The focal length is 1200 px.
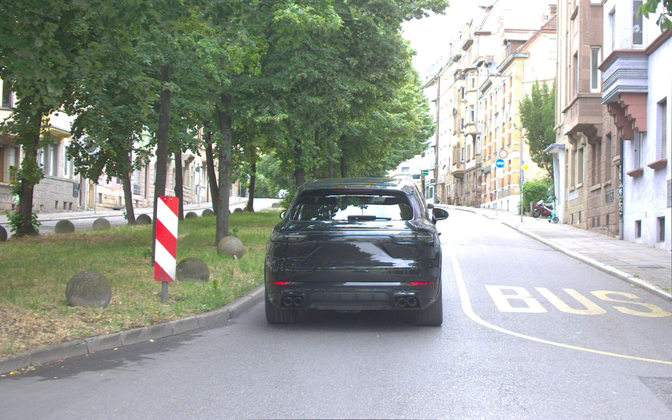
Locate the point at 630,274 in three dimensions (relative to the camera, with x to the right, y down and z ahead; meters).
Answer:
(5.44, 1.25, 21.98)

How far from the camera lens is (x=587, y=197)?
4988cm

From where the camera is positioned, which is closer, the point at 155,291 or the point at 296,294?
the point at 296,294

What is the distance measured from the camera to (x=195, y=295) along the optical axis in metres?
14.7

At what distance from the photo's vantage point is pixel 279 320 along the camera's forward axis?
1283 cm

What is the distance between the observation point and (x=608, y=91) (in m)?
42.7

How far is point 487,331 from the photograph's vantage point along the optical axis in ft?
43.9

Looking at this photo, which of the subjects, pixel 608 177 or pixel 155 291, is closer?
pixel 155 291

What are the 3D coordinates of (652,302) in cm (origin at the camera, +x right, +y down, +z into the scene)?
(457, 138, 1717)

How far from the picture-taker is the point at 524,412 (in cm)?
857

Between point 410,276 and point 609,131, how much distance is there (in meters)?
32.0

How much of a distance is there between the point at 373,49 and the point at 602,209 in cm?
2199

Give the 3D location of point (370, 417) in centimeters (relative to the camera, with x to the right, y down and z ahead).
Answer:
(25, 143, 816)

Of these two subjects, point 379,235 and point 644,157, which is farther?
point 644,157

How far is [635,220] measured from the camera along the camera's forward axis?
37.4m

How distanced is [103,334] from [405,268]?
3.08 metres

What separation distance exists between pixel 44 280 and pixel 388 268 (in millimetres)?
5206

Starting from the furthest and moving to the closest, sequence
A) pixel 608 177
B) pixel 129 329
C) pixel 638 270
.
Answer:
pixel 608 177 → pixel 638 270 → pixel 129 329

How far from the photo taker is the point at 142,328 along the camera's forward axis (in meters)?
12.1

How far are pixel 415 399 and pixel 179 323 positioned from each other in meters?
4.44

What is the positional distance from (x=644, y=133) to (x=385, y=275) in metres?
25.3

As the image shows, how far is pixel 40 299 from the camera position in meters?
13.4

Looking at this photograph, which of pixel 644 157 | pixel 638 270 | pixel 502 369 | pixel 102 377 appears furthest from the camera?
pixel 644 157
